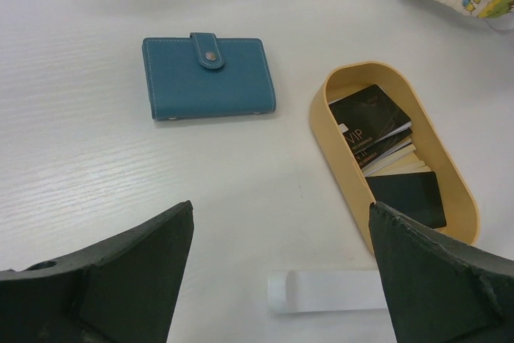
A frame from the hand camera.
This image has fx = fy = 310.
For the log: distance between the card holder at (208,71) and the white strip at (304,291)? 193mm.
How wide is the card holder at (208,71), so I know how far to open the claw? 103mm.
Please tell me whether the tan oval tray or the white strip at (304,291) is farther from the camera. The tan oval tray.
